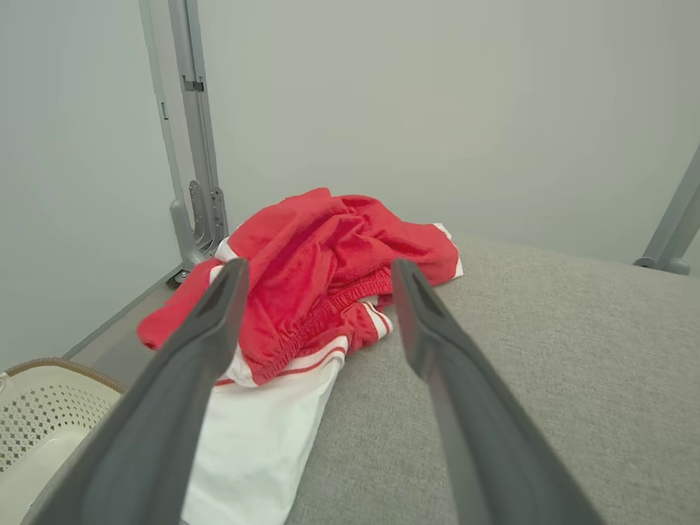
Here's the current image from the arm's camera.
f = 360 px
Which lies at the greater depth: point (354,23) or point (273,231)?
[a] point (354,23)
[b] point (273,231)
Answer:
a
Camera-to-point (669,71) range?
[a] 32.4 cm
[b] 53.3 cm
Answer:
b
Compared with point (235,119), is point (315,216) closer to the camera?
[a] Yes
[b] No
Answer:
a
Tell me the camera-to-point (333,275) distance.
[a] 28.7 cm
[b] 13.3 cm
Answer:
a
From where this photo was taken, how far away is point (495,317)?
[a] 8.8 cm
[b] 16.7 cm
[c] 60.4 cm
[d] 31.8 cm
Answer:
d
